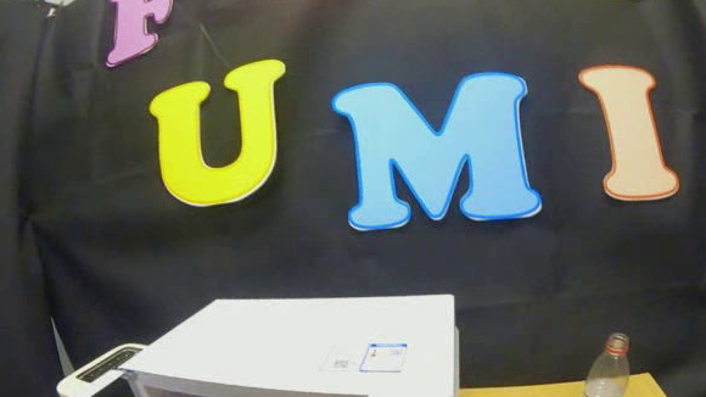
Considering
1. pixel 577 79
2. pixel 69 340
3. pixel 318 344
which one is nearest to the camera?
pixel 318 344

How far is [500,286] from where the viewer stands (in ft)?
2.150

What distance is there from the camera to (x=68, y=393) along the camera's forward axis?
1.363 feet

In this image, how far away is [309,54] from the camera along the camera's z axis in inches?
27.98

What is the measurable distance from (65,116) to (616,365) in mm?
1242

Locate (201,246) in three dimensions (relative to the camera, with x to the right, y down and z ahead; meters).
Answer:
(-0.309, 0.102, 0.749)

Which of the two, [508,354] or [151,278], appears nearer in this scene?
[508,354]

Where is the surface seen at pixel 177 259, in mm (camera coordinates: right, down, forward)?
(-374, 134, 759)

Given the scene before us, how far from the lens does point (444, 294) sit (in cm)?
67.8

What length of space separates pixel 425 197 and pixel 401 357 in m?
0.369

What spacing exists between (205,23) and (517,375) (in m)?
1.047

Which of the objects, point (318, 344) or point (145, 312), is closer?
point (318, 344)

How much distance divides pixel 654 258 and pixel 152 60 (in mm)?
1134

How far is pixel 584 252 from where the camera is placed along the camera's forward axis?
619 mm

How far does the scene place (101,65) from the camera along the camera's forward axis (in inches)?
30.32

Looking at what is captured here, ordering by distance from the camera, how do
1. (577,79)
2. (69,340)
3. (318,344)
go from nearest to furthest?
(318,344) → (577,79) → (69,340)

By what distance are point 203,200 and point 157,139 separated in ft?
0.636

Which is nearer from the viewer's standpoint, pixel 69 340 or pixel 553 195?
pixel 553 195

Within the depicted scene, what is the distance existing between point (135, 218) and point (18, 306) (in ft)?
1.341

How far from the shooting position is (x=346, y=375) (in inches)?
13.96

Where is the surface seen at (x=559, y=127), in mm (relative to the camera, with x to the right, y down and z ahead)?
(370, -165, 635)

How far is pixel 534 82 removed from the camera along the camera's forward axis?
0.642 metres

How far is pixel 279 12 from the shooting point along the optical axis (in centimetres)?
70.5
